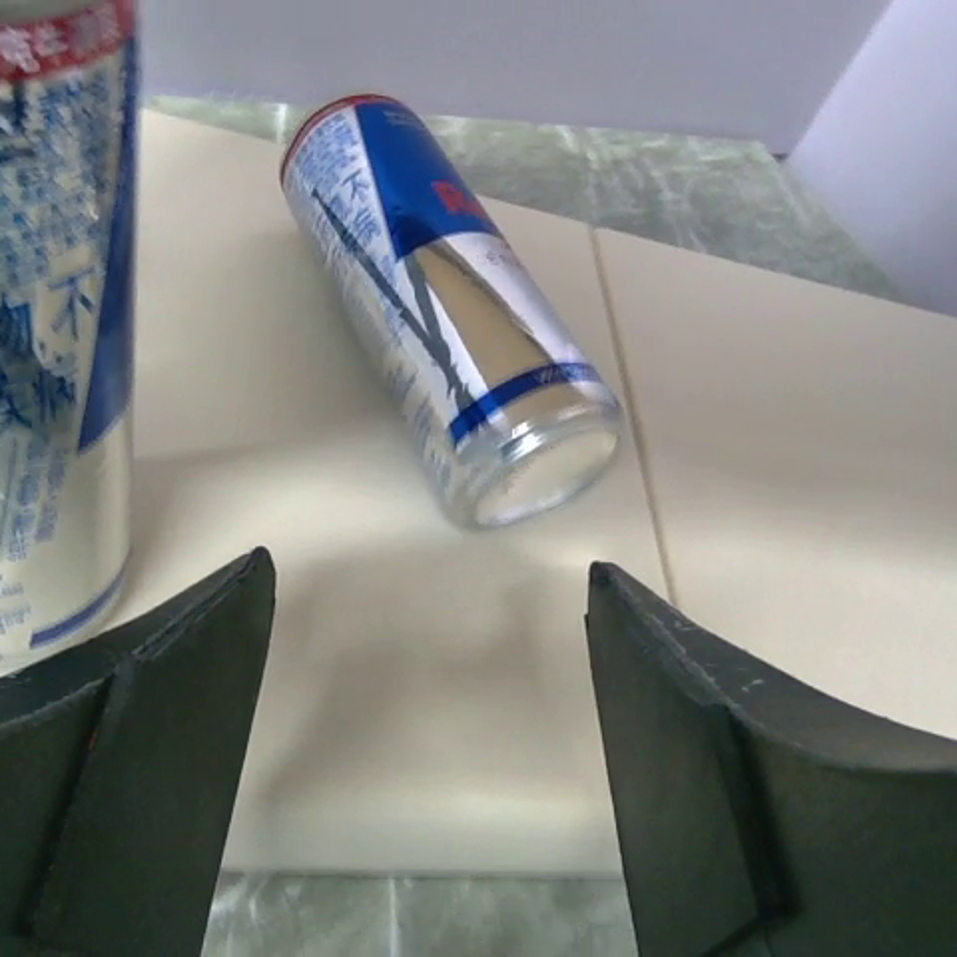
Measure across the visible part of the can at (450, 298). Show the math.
Real size ~ 14.0 cm
Edges: (348, 98), (556, 504)
Apparent size = sqrt((556 - 348)**2 + (504 - 98)**2) = 456 px
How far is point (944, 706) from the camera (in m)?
0.23
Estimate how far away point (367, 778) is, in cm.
17.5
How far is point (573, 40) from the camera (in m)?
0.42
